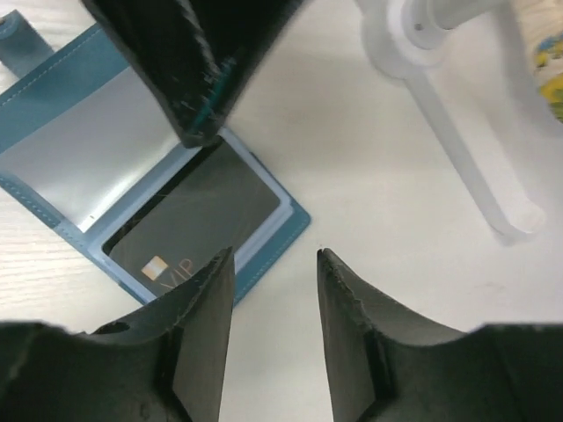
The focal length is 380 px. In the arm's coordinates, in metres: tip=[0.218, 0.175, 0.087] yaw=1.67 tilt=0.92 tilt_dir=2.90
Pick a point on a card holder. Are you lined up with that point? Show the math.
Card holder: pixel (152, 202)
Spot straight below the gripper: (227, 238)
Gap right in the image ≈ -0.040 m
Gap up in the image ≈ 0.020 m
Image right, in the arm's axes = (cos(yaw), sin(yaw)) = (cos(1.67), sin(1.67)) = (-0.099, 0.995)
Image up, in the arm's axes = (-sin(yaw), cos(yaw)) = (-0.995, -0.099)
Move = gap right × image right + gap up × image up = -0.040 × (-0.099, 0.995) + 0.020 × (-0.995, -0.099) = (-0.016, -0.042) m
Goal = tip + move = (0.218, 0.175) + (-0.016, -0.042) = (0.202, 0.133) m
Length of the move = √((-0.016)² + (-0.042)²) = 0.045 m
Lined up (within 0.02 m)? 0.045 ≥ 0.02, so no
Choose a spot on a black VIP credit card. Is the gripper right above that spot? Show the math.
Black VIP credit card: pixel (211, 206)
Spot straight below the gripper: (227, 238)
Gap right in the image ≈ -0.009 m
Gap up in the image ≈ 0.018 m
Image right, in the arm's axes = (cos(yaw), sin(yaw)) = (cos(1.67), sin(1.67)) = (-0.099, 0.995)
Image up, in the arm's axes = (-sin(yaw), cos(yaw)) = (-0.995, -0.099)
Move = gap right × image right + gap up × image up = -0.009 × (-0.099, 0.995) + 0.018 × (-0.995, -0.099) = (-0.017, -0.011) m
Goal = tip + move = (0.218, 0.175) + (-0.017, -0.011) = (0.201, 0.164) m
Length of the move = √((-0.017)² + (-0.011)²) = 0.02025 m
Lined up (within 0.02 m)? 0.02025 ≥ 0.02, so no
